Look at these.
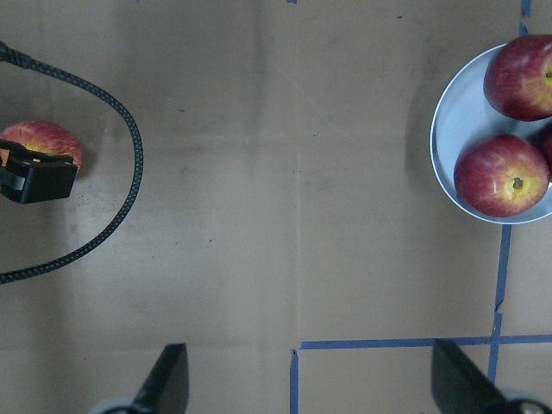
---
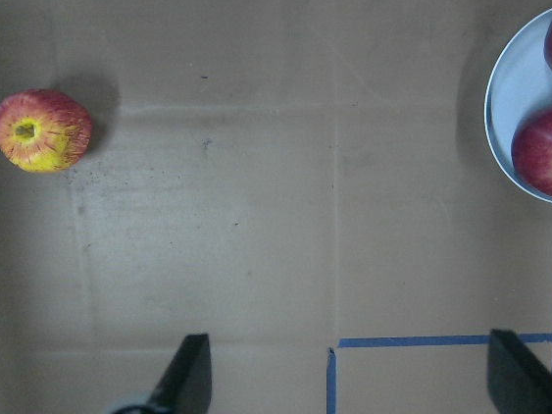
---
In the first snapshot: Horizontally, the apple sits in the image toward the right.
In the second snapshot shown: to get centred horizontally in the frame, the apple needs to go right.
